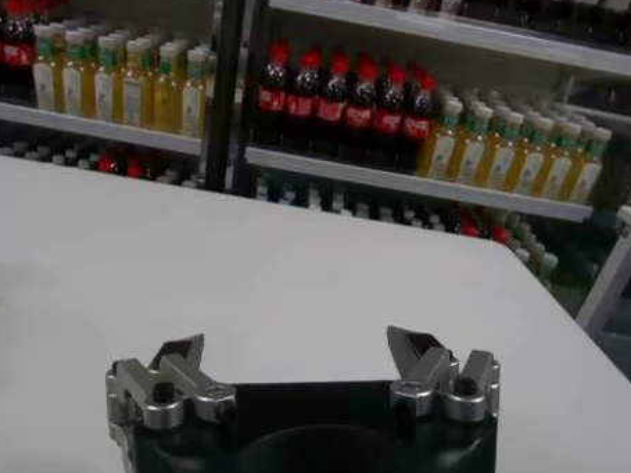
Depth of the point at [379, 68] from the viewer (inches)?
45.1 in
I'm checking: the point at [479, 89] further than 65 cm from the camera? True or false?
true
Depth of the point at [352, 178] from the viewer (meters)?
1.148 m
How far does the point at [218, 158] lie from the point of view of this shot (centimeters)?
104.4 cm
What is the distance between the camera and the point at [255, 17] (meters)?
0.956 m
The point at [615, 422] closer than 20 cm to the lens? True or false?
false
